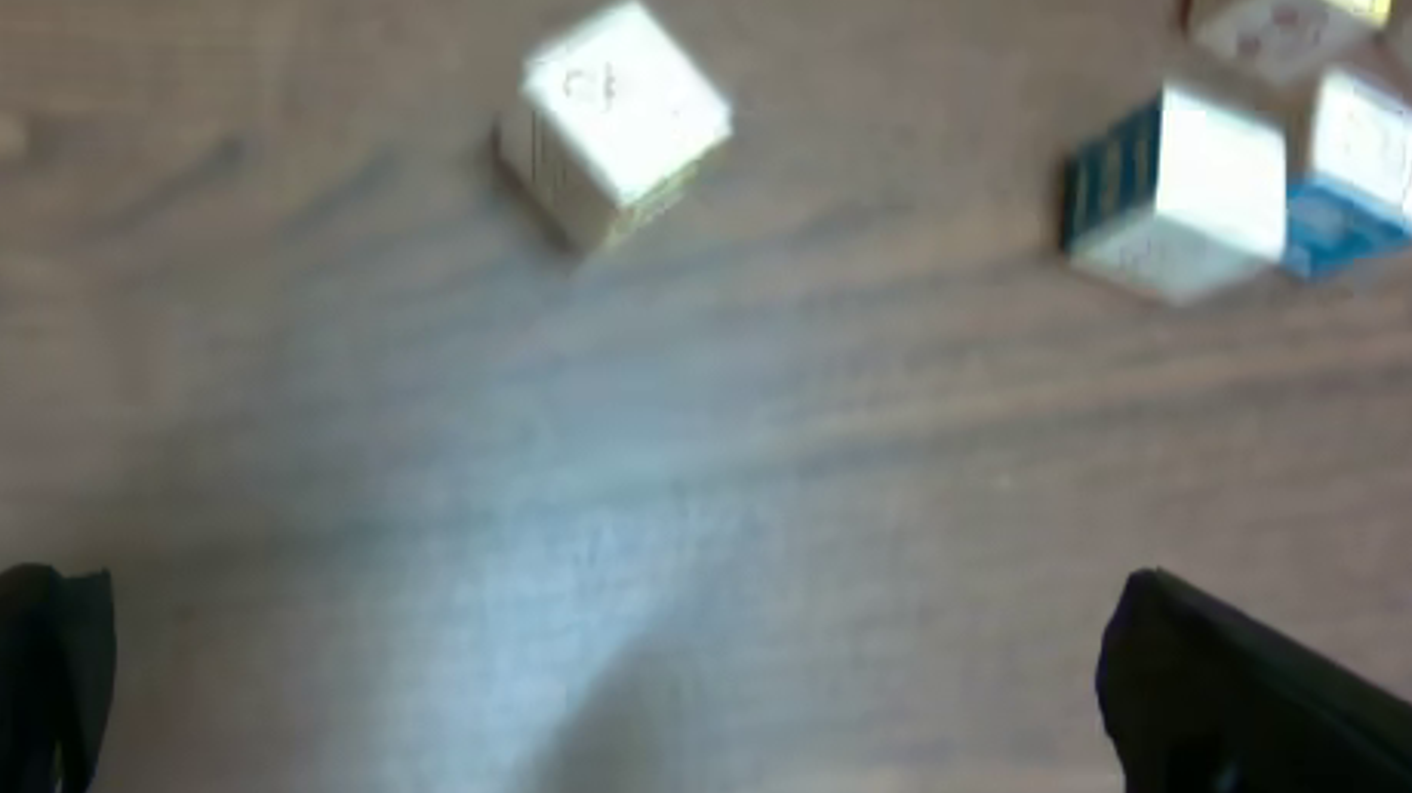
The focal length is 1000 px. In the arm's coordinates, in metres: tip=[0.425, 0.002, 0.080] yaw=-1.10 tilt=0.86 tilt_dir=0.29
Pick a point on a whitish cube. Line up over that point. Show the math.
Whitish cube: pixel (1176, 179)
Spot straight below the gripper: (459, 650)
Error right in the picture ≈ 0.143 m
Error up in the picture ≈ 0.093 m
Picture right, in the arm's axes = (cos(yaw), sin(yaw)) = (cos(-1.10), sin(-1.10)) = (0.454, -0.891)
Picture up, in the arm's axes = (-sin(yaw), cos(yaw)) = (0.891, 0.454)
Move = error right × picture right + error up × picture up = 0.143 × (0.454, -0.891) + 0.093 × (0.891, 0.454) = (0.148, -0.085) m
New position = tip + move = (0.425, 0.002) + (0.148, -0.085) = (0.573, -0.083) m
Length of the move = √(0.148² + (-0.085)²) = 0.171 m
Lined up before the move (within 0.02 m)? 0.171 ≥ 0.02, so no
